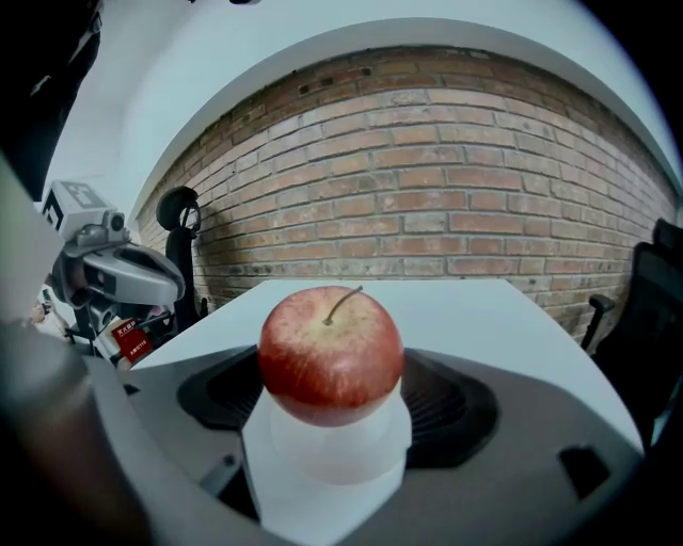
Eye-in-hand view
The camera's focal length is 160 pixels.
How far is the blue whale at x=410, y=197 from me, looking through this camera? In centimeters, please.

There isn't a blue whale in this view.

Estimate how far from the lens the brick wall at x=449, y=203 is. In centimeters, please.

40.9 centimetres

